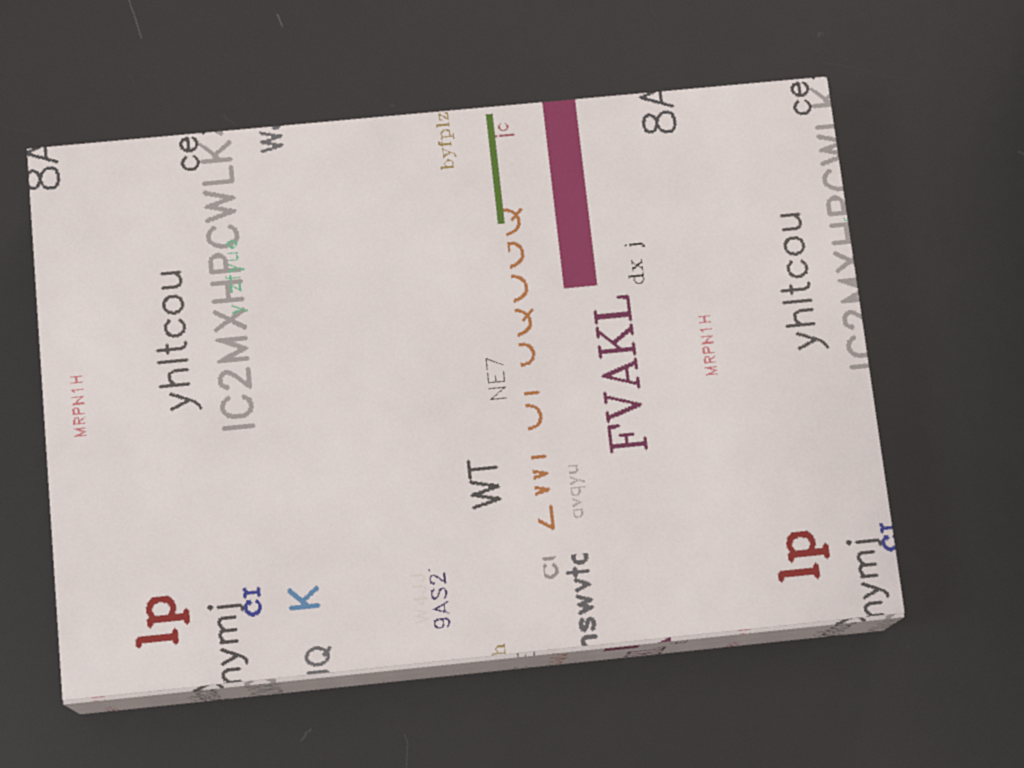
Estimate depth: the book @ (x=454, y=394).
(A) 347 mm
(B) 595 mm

B

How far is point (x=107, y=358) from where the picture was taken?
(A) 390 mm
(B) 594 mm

B

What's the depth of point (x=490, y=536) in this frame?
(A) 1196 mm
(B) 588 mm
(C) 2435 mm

B

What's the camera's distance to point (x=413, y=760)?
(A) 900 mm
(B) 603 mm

B

